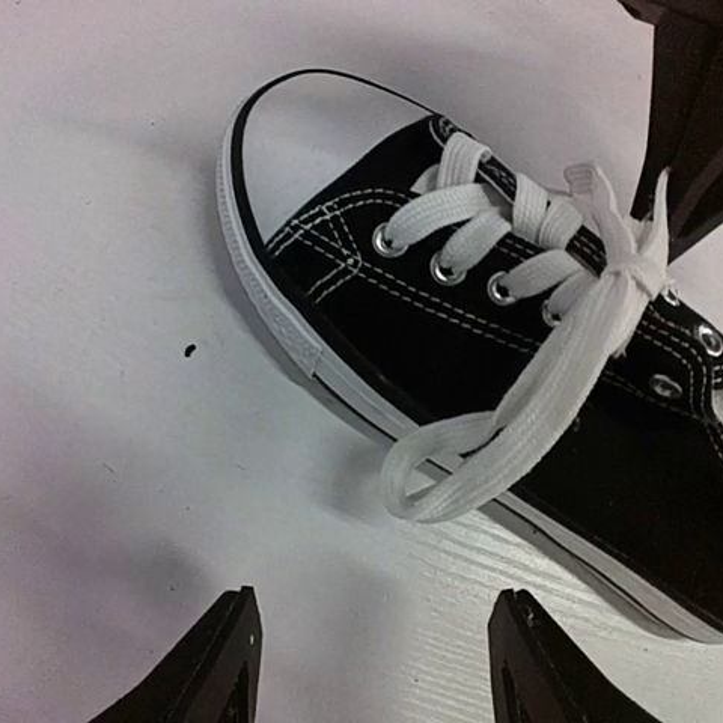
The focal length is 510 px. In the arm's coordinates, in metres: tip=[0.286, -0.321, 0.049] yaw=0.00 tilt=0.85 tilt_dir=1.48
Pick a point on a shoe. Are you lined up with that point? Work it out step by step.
Shoe: at (496, 320)
Going straight down, the gripper lands at: (367, 596)
Gap right in the image: about 0.031 m
Gap up in the image: about 0.070 m
Image right, in the arm's axes = (cos(yaw), sin(yaw)) = (cos(0.00), sin(0.00)) = (1.000, 0.000)
Image up, in the arm's axes = (-sin(yaw), cos(yaw)) = (0.000, 1.000)
Move = gap right * image right + gap up * image up = 0.031 * (1.000, 0.000) + 0.070 * (0.000, 1.000) = (0.031, 0.070) m
Target = tip + move = (0.286, -0.321) + (0.031, 0.070) = (0.317, -0.251) m
Distance to move = sqrt(0.031^2 + 0.070^2) = 0.077 m
Lined up (within 0.02 m)? 0.077 >= 0.02, so no
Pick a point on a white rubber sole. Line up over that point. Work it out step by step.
White rubber sole: at (613, 580)
Going straight down, the gripper lands at: (367, 596)
Gap right in the image: about 0.070 m
Gap up in the image: about 0.000 m
Image right, in the arm's axes = (cos(yaw), sin(yaw)) = (cos(0.00), sin(0.00)) = (1.000, 0.000)
Image up, in the arm's axes = (-sin(yaw), cos(yaw)) = (0.000, 1.000)
Move = gap right * image right + gap up * image up = 0.070 * (1.000, 0.000) + 0.000 * (0.000, 1.000) = (0.070, 0.000) m
Target = tip + move = (0.286, -0.321) + (0.070, 0.000) = (0.356, -0.321) m
Distance to move = sqrt(0.070^2 + 0.000^2) = 0.070 m
Lined up already (within 0.02 m)? 0.070 >= 0.02, so no
